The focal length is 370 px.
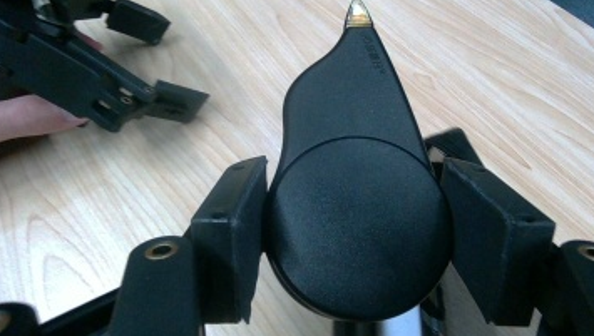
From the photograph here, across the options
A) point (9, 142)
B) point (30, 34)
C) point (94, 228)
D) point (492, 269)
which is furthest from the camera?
point (9, 142)

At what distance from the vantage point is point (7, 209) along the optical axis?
223 millimetres

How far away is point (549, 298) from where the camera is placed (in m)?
0.065

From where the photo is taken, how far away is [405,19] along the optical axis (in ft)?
1.072

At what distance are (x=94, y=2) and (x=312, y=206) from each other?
0.240 meters

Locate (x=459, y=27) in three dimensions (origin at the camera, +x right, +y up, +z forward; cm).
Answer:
(14.9, 12.9, 32.4)

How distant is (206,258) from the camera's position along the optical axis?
70mm

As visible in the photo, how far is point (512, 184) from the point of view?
242 millimetres

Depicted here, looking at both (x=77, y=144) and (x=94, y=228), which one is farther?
(x=77, y=144)

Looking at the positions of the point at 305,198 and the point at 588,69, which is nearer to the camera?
the point at 305,198

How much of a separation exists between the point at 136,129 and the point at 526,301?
0.248 m

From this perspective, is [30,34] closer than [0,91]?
Yes

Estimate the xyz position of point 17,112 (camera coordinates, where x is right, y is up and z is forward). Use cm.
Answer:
(-14.6, 2.9, 19.8)

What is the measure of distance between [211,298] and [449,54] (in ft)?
0.994

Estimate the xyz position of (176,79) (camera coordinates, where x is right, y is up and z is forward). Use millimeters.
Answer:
(-91, 67, 281)

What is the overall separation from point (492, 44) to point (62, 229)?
14.07 inches

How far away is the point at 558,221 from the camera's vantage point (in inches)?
9.01

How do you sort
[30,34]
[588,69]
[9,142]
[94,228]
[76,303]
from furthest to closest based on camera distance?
1. [588,69]
2. [9,142]
3. [94,228]
4. [76,303]
5. [30,34]

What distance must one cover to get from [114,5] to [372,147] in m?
0.252

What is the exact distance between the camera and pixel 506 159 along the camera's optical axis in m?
0.252

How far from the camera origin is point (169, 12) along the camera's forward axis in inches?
12.64

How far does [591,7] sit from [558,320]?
5.767ft

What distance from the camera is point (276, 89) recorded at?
0.914ft
